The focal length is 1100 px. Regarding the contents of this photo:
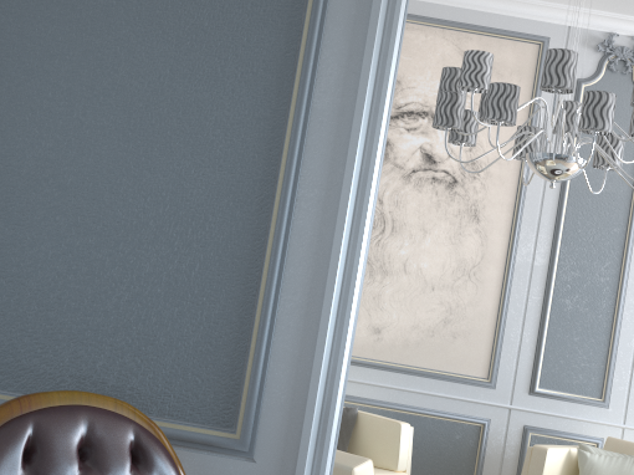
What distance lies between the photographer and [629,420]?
5816mm

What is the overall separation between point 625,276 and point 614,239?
0.20 metres

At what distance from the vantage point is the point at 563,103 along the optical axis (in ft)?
15.9

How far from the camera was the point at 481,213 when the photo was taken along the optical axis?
19.0 ft

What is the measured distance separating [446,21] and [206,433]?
4.17 m

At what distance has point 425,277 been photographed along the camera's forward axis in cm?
575

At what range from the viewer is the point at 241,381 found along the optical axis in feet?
6.66

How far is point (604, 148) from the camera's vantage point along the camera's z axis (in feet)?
15.5

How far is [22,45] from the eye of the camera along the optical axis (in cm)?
201

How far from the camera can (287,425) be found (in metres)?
2.03

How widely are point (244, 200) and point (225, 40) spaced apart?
0.99 feet

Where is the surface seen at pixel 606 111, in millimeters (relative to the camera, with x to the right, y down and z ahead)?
(1005, -442, 3952)

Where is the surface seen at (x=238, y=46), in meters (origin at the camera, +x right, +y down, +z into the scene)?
(-0.15, -0.36, 2.05)

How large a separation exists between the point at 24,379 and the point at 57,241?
0.85 feet

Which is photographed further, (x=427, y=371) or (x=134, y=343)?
(x=427, y=371)

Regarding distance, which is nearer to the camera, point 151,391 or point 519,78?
point 151,391

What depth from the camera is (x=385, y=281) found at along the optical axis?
573cm

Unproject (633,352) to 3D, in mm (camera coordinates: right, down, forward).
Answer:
(1618, 590, 5837)

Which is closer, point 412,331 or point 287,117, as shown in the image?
point 287,117

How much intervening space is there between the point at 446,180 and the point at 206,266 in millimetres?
3867

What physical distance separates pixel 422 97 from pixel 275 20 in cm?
379
